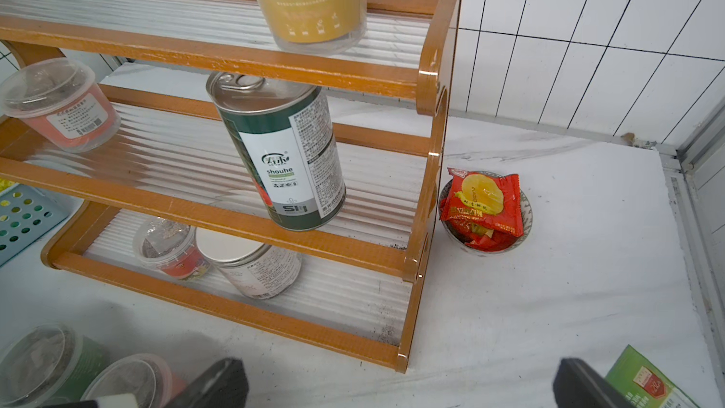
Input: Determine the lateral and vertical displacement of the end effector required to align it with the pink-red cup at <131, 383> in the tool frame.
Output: 261 millimeters to the left, 206 millimeters down
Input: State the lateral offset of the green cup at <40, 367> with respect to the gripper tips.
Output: 361 millimeters to the left
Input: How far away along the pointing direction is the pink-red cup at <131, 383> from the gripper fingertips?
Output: 137 millimeters
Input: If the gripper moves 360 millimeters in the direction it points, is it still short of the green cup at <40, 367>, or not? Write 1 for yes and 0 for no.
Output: 0
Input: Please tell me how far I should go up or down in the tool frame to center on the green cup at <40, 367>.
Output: 203 millimeters down
